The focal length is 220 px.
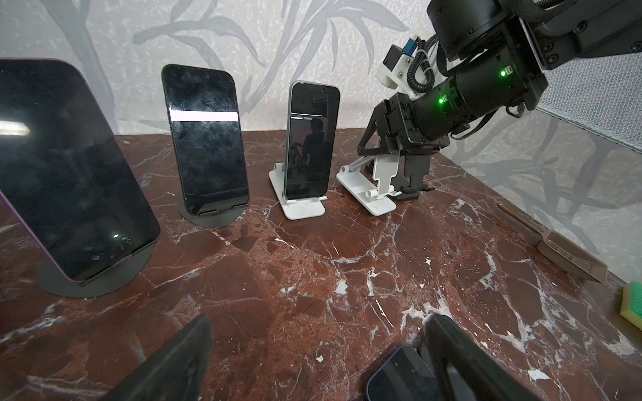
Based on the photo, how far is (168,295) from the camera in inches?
8.66

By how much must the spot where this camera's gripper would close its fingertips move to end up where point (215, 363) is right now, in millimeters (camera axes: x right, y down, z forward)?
(-90, 81, 96)

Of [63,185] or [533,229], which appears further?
[533,229]

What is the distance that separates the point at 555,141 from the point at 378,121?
21.48 inches

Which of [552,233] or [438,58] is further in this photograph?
[552,233]

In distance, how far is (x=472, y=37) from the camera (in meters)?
0.217

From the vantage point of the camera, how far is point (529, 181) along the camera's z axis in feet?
1.953

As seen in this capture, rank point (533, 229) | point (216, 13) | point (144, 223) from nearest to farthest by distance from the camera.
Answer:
point (144, 223)
point (216, 13)
point (533, 229)

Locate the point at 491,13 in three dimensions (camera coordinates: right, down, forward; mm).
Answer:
(160, -163, 209)

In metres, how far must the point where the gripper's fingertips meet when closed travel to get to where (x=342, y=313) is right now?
0.175

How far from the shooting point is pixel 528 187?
1.960 ft

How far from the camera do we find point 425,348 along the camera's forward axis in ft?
0.784

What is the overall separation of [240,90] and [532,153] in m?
0.733

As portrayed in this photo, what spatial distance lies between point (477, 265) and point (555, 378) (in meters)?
0.144

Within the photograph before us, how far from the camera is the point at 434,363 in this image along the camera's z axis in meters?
0.089

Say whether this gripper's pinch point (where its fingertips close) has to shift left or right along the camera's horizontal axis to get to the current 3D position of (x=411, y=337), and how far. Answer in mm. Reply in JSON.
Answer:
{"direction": "right", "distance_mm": 103}

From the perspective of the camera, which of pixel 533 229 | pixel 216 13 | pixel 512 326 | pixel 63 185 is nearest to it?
pixel 63 185

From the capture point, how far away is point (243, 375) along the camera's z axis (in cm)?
19.1

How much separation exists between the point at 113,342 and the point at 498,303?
0.451 meters

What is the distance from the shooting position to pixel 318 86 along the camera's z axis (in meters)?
0.279

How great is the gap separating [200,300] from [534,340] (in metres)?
0.415

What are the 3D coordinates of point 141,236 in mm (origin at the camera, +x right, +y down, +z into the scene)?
(-164, 32, 207)

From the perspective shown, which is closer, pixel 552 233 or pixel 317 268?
pixel 317 268

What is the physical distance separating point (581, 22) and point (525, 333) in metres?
0.328

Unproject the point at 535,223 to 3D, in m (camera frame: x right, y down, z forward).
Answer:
(0.484, 0.050, 0.502)

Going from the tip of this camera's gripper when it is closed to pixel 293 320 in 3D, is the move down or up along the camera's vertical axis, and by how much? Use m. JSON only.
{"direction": "down", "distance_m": 0.068}

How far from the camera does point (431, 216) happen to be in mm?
440
